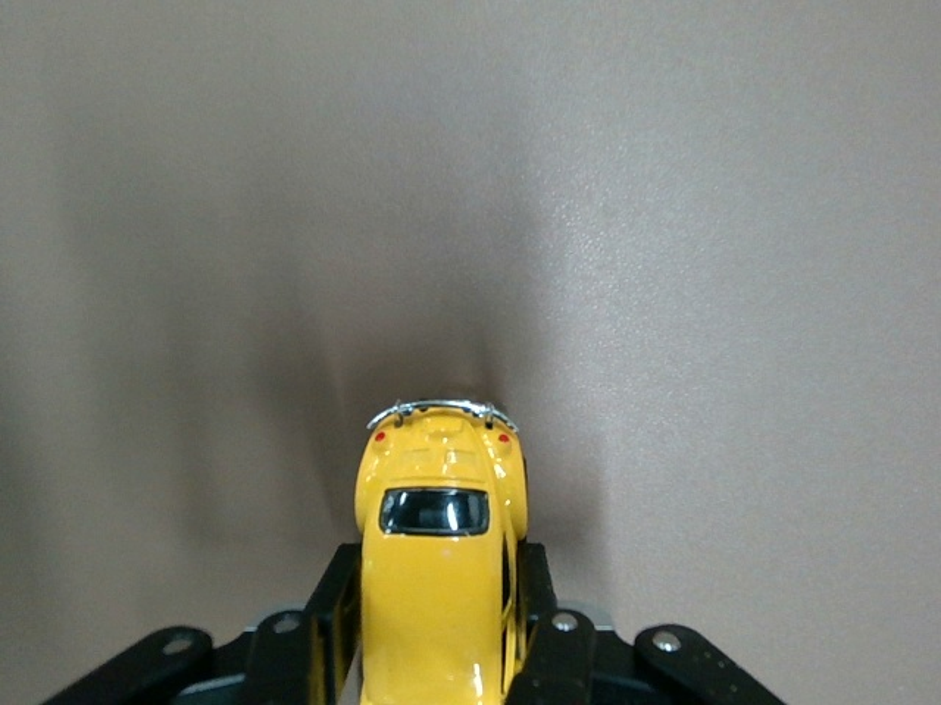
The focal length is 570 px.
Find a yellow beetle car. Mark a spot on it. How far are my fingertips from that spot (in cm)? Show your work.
Where the fingertips would meet: at (439, 574), depth ≈ 16.4 cm
Yellow beetle car: at (443, 517), depth ≈ 13.3 cm
Forward = object depth - fingertip depth = 13.3 - 16.4 = -3.1 cm
Right of the fingertips ≈ 0.3 cm
Down from the fingertips ≈ -2.5 cm
Distance = √(forward² + right² + down²) = √((-3.1)² + 0.3² + (-2.5)²) = 4.0 cm
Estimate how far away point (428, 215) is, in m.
0.155
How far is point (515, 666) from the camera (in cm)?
13.4
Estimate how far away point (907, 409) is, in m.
0.159
